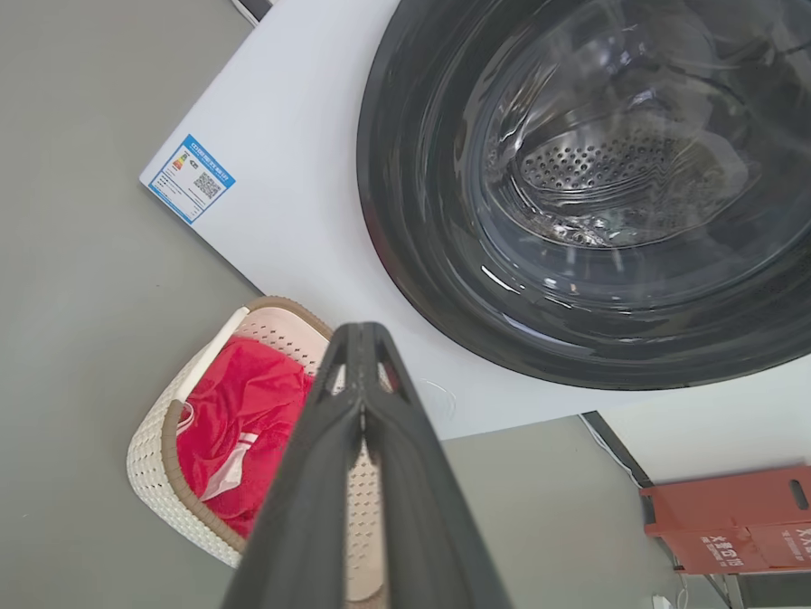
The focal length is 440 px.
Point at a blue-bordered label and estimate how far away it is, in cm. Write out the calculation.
Location: (190, 185)
Endpoints: (168, 159), (212, 203)
Size in pixels = √((212 − 168)² + (203 − 159)²) = 62 px
Physical size ≈ 7.4 cm
Depth = focal length × physical size / size in pixels = 440 × 7.4 / 62 = 52.5 cm
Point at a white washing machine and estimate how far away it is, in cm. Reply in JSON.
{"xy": [575, 164], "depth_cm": 46.1}
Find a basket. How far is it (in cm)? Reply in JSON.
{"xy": [270, 320], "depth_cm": 50.5}
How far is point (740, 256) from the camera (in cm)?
43.8
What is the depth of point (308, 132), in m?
0.470
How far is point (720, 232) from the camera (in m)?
0.448
